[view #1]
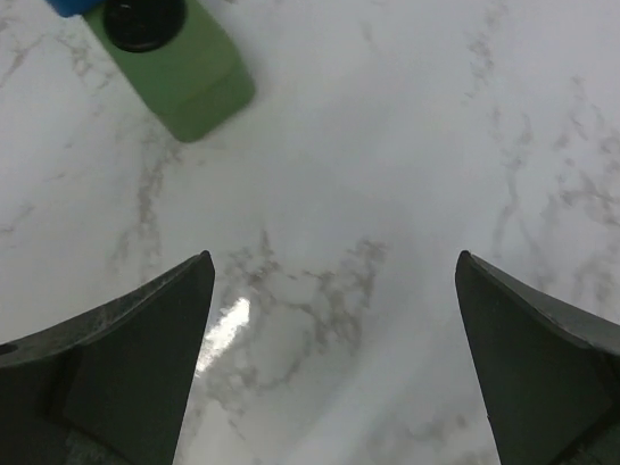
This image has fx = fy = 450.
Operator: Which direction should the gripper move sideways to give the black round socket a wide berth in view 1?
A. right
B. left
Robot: A
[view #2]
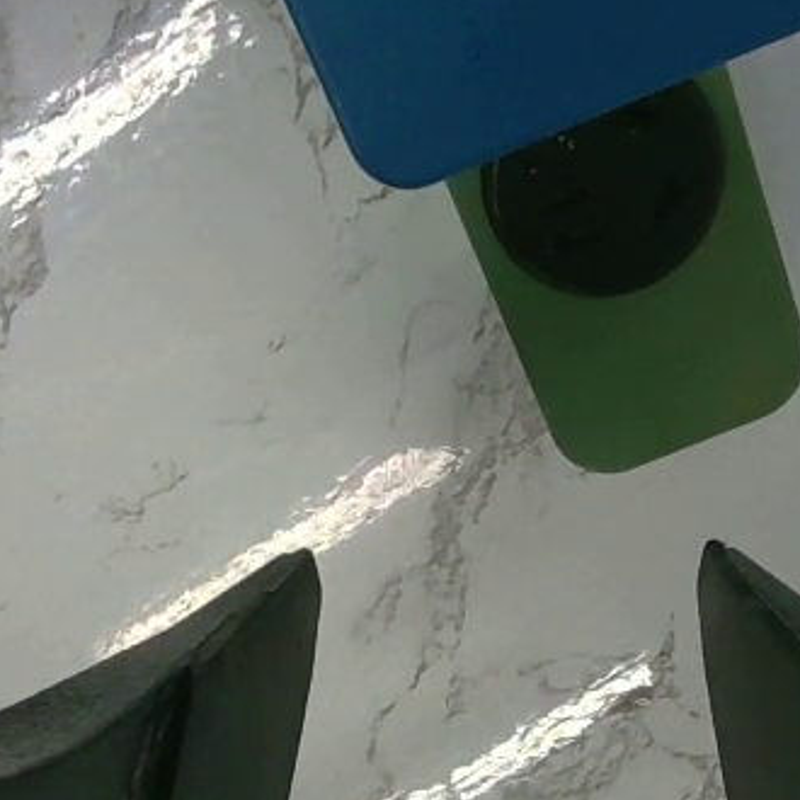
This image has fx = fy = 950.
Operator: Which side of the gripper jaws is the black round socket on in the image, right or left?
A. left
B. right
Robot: B
